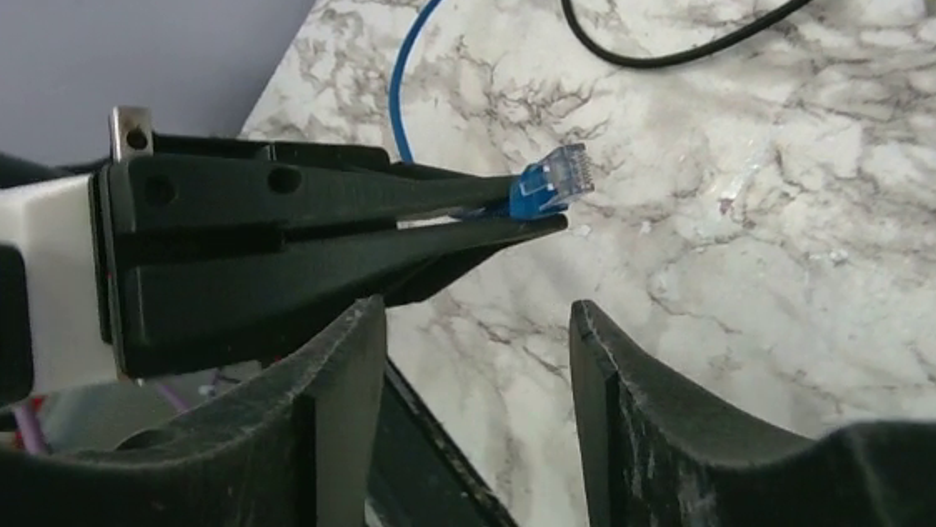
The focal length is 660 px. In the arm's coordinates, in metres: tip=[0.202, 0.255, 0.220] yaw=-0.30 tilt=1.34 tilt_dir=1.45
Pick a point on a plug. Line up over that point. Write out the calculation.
Plug: at (558, 179)
Where the gripper would land: (768, 412)
Offset right in the image ~ 0.019 m (measured in the arm's xy plane; from this camera angle, the point appears left of the landing spot)
Offset up in the image ~ 0.030 m
Image right, in the arm's axes = (cos(yaw), sin(yaw)) = (cos(-0.30), sin(-0.30)) = (0.955, -0.296)
Image up, in the arm's axes = (-sin(yaw), cos(yaw)) = (0.296, 0.955)
Move = offset right * image right + offset up * image up = 0.019 * (0.955, -0.296) + 0.030 * (0.296, 0.955) = (0.027, 0.023) m
Goal = tip + move = (0.202, 0.255) + (0.027, 0.023) = (0.229, 0.278) m
Distance to move = sqrt(0.027**2 + 0.023**2) = 0.035 m
Already lined up (within 0.02 m)? 0.035 >= 0.02, so no
